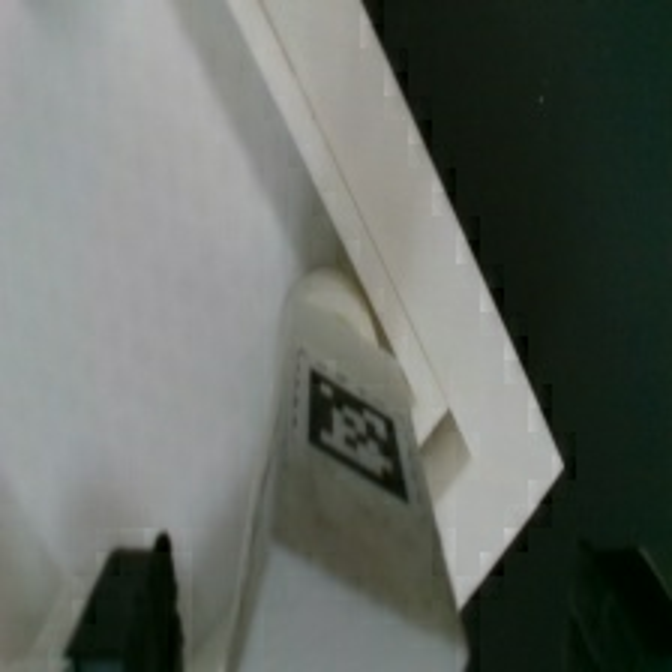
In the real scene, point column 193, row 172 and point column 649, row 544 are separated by 176 millimetres, point to point.
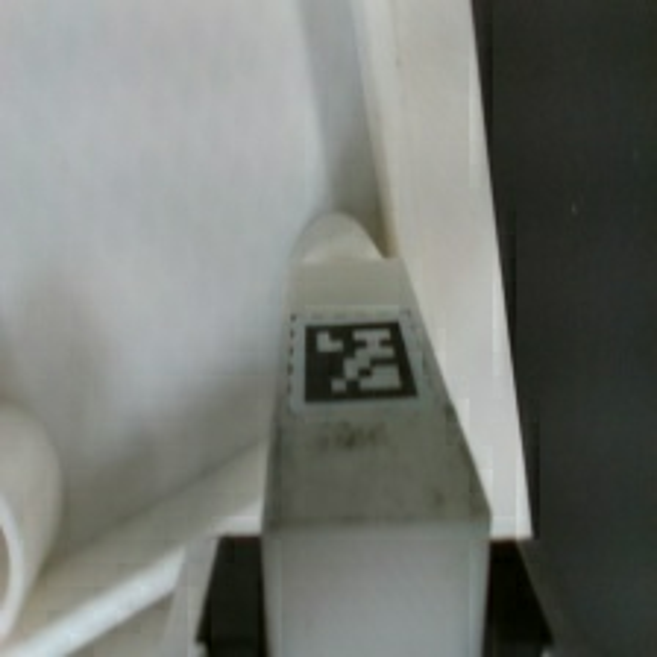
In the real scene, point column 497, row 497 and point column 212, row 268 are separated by 97 millimetres, point to point.
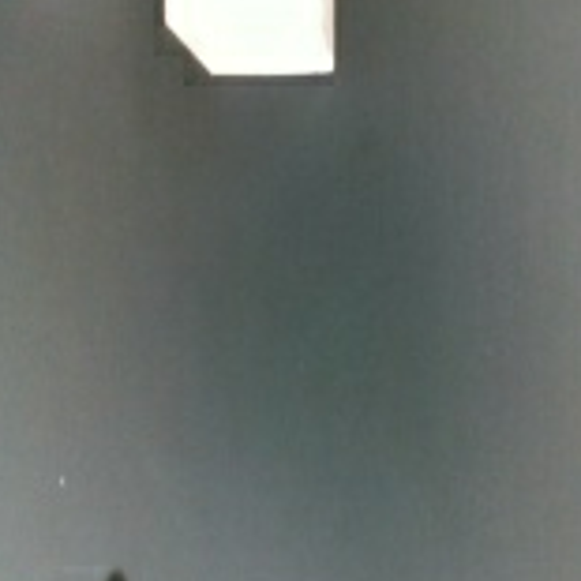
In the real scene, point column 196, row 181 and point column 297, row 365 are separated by 36 millimetres, point to point.
